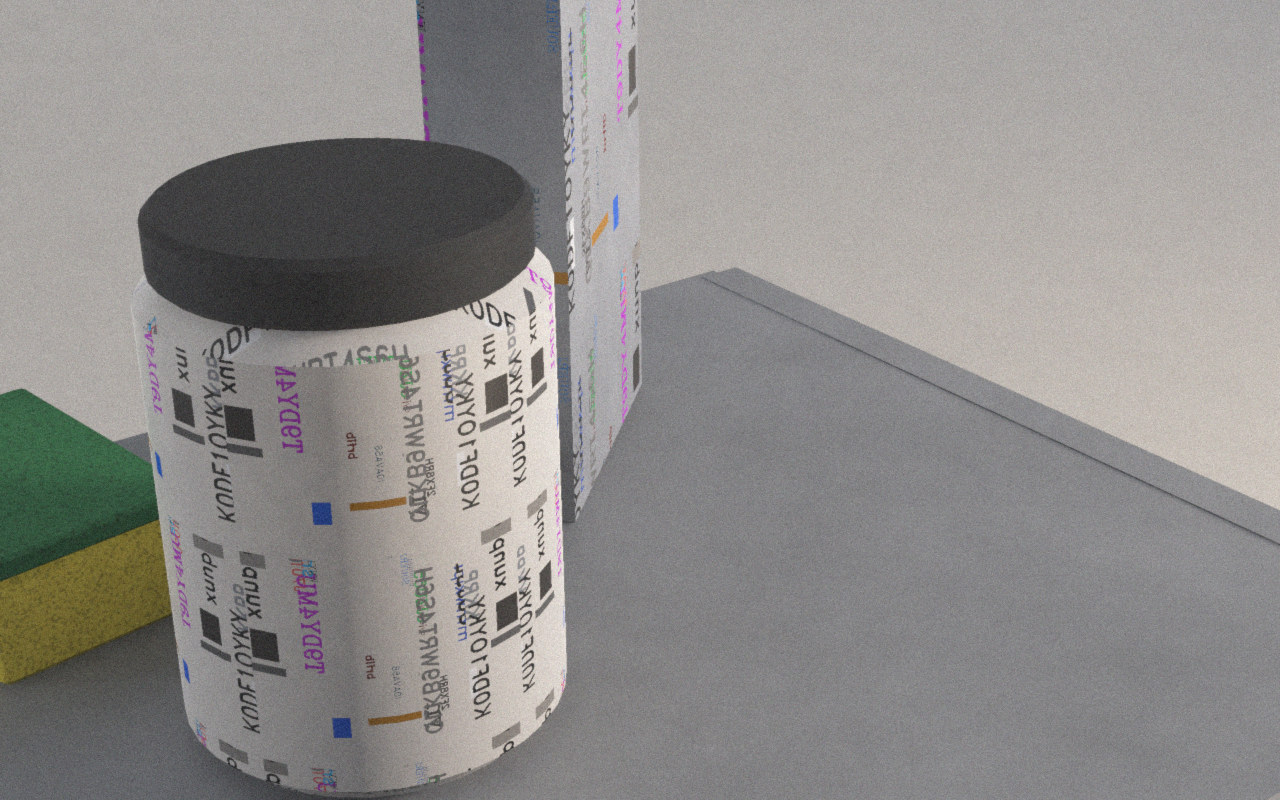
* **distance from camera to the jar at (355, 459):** 0.373 metres
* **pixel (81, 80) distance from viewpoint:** 2.083 metres
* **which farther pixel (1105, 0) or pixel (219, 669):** pixel (1105, 0)
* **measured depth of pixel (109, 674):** 0.460 metres
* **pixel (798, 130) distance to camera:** 1.883 metres
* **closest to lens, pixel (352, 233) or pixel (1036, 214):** pixel (352, 233)
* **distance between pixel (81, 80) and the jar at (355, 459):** 1.835 metres
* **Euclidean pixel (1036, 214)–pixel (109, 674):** 1.301 metres
